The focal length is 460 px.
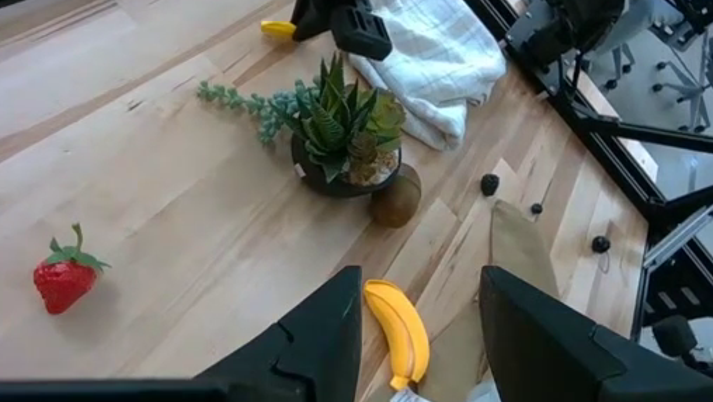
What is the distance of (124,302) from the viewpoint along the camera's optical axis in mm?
321

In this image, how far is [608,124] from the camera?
721 millimetres

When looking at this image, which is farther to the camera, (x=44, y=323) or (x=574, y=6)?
(x=574, y=6)

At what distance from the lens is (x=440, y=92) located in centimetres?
54.5

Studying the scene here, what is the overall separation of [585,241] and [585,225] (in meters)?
0.028

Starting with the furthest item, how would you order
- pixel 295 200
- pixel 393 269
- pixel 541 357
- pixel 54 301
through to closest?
pixel 393 269
pixel 295 200
pixel 54 301
pixel 541 357

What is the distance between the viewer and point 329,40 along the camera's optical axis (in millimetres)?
524

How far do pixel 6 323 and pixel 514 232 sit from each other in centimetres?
50.0

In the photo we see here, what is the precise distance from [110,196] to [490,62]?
480 mm

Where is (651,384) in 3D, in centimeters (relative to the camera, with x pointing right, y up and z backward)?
(3.7, -2.3, -5.3)

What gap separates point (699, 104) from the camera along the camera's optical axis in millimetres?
2997

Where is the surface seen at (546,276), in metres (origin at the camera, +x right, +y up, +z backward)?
(0.243, -0.096, -0.562)

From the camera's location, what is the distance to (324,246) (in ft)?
1.377

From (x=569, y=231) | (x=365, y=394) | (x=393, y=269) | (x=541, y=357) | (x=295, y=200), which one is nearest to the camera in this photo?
(x=541, y=357)

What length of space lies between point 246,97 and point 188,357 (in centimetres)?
23.5

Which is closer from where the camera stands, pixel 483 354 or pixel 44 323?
pixel 44 323

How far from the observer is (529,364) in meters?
0.076

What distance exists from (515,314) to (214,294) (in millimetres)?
309

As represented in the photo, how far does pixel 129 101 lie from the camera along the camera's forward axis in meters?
0.377

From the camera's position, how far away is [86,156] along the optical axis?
34.5 centimetres

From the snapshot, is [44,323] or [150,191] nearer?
[44,323]

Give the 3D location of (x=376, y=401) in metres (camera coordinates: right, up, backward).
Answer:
(0.018, -0.173, -0.388)

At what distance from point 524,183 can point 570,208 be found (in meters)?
0.104
